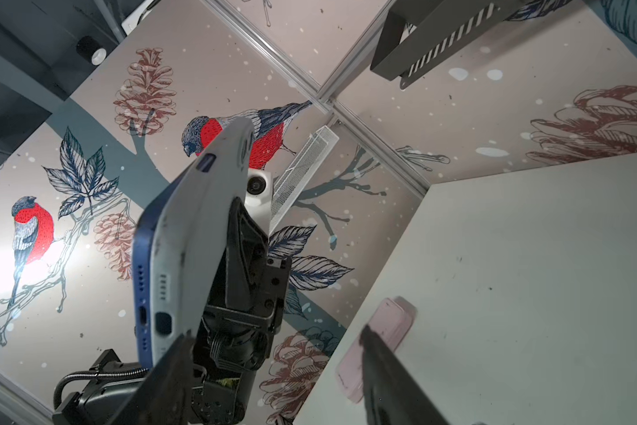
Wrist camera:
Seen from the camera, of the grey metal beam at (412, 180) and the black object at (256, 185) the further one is the grey metal beam.
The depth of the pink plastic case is 617 millimeters.
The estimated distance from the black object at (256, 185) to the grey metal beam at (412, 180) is 748 millimeters.
